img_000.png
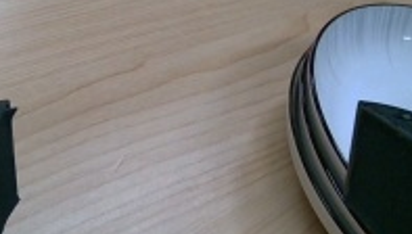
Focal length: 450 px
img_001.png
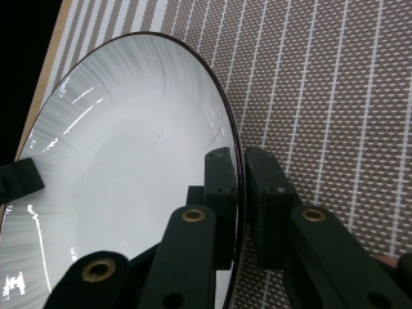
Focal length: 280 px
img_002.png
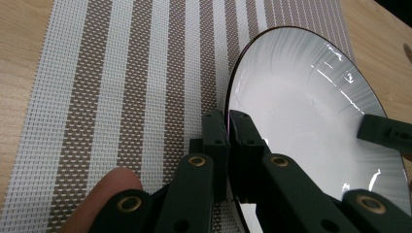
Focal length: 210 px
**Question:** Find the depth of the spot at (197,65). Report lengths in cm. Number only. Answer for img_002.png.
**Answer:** 13.8

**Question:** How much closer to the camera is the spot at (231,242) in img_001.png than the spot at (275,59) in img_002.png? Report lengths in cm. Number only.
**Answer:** 8.7

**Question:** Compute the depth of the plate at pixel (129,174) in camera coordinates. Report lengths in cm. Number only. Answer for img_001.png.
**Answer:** 16.4

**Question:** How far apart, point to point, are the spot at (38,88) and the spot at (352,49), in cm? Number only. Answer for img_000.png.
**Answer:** 16.3

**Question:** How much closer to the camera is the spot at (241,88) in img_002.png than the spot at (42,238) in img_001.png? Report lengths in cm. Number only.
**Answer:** 5.1

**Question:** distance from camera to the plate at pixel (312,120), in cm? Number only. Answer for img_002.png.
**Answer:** 17.5

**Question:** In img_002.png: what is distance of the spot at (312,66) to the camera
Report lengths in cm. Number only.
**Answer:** 17.6

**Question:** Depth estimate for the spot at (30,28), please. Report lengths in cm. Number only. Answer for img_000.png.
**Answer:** 22.8

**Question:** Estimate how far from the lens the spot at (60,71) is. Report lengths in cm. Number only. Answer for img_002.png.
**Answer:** 9.9

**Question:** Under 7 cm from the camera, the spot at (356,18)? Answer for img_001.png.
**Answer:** No.

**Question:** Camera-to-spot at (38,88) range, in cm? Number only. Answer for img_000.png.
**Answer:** 20.6

